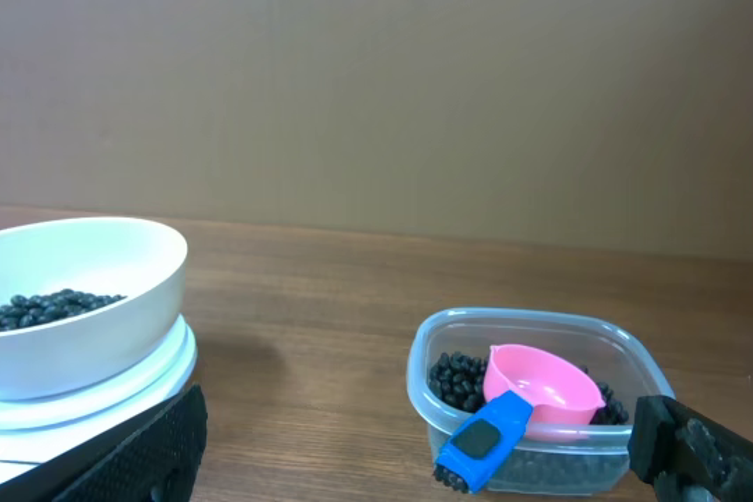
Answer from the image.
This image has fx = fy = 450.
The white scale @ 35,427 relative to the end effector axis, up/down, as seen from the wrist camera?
Down: 137 mm
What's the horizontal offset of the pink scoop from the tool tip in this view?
Right: 70 mm
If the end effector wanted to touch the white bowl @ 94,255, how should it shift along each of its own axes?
Left: 277 mm, down: 87 mm, forward: 262 mm
